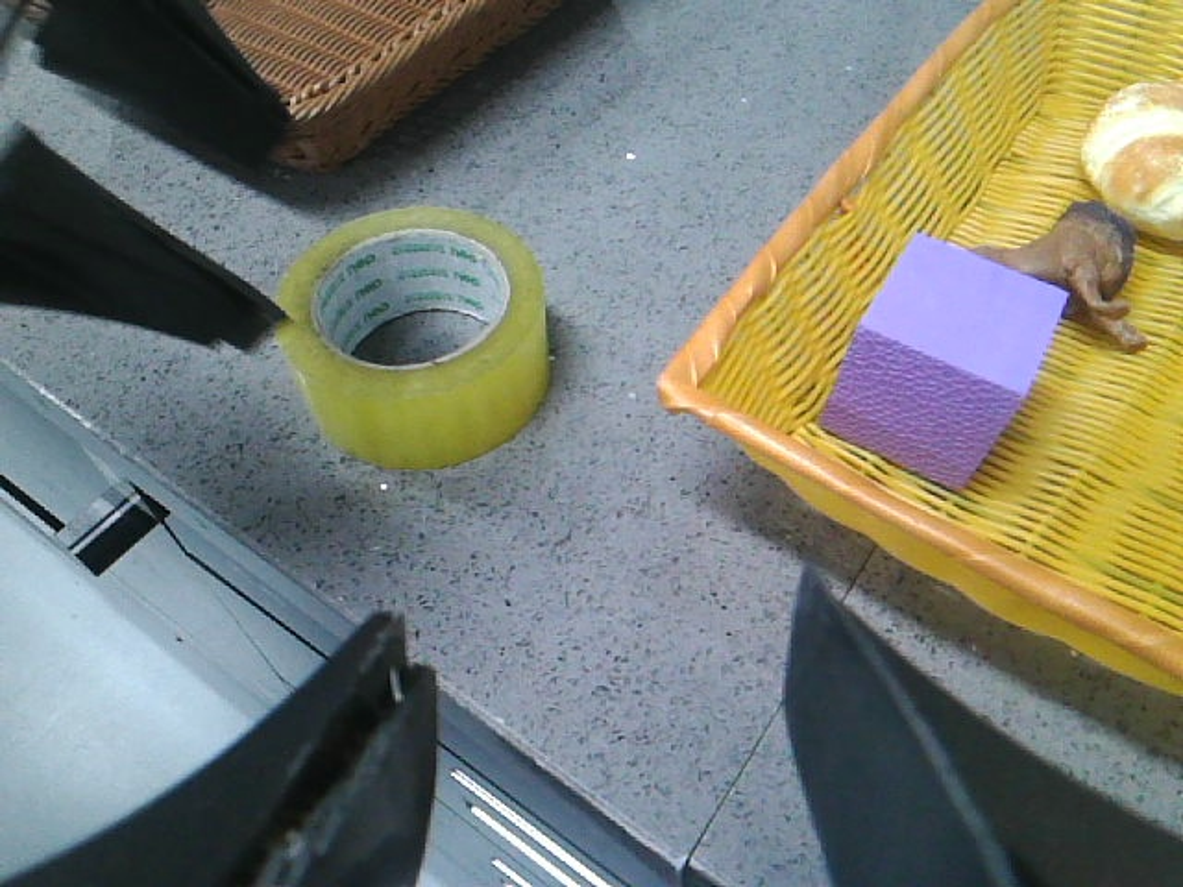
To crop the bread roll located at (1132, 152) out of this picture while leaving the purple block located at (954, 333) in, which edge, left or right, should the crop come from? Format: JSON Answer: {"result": "right"}
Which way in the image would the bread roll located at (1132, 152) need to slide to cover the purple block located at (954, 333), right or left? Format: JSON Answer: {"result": "left"}
